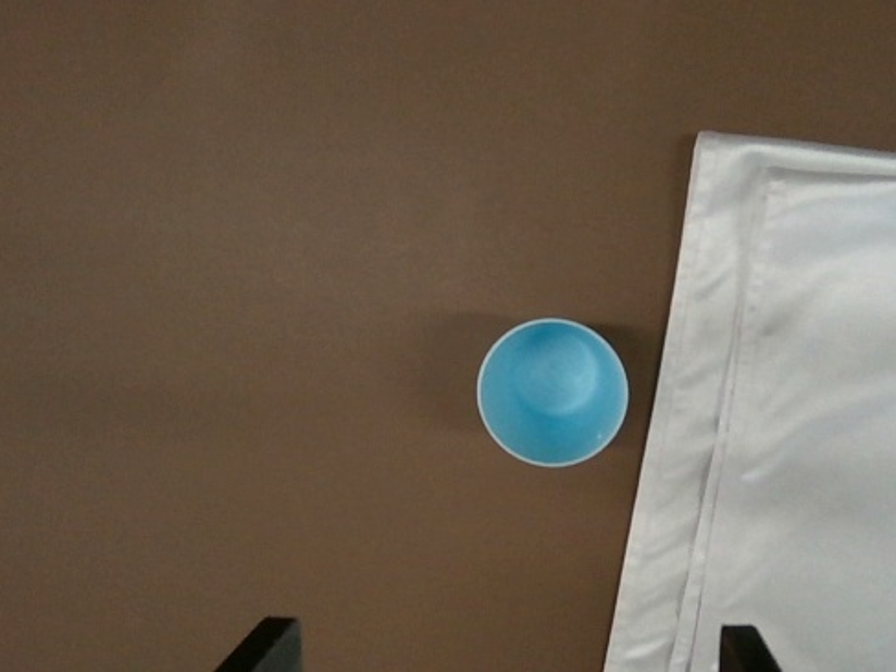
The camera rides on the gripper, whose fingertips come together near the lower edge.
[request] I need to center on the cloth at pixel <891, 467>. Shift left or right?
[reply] right
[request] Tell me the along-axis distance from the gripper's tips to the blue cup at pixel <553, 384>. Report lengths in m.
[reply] 0.28 m
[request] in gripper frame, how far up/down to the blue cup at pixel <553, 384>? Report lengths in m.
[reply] up 0.04 m
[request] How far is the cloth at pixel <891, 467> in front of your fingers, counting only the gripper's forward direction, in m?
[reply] 0.28 m
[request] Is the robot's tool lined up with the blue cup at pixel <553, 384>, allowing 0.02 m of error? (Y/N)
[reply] N
